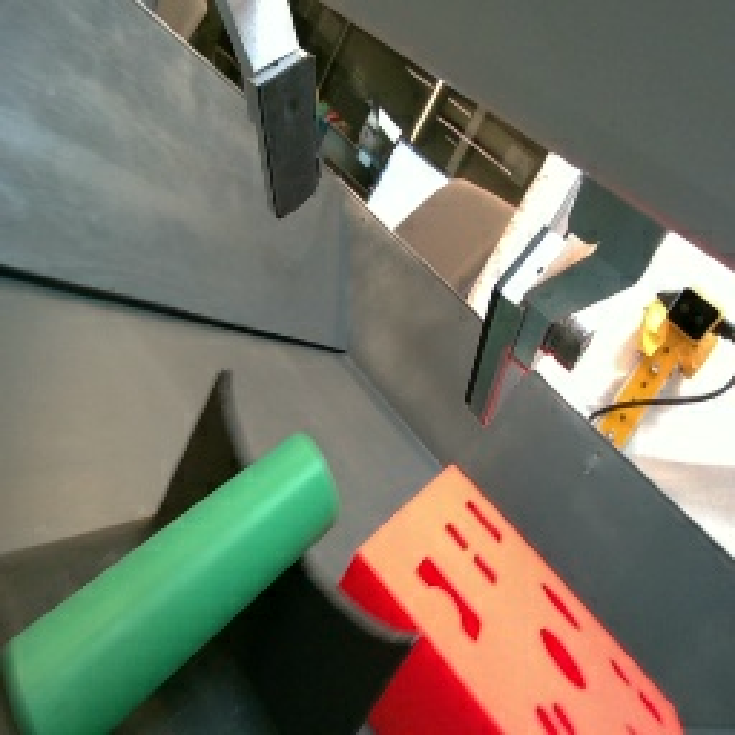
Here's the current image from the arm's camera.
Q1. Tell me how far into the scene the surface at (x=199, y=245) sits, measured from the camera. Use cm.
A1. 41.9 centimeters

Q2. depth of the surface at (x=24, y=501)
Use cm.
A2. 18.7 centimeters

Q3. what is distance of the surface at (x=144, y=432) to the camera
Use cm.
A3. 26.5 centimeters

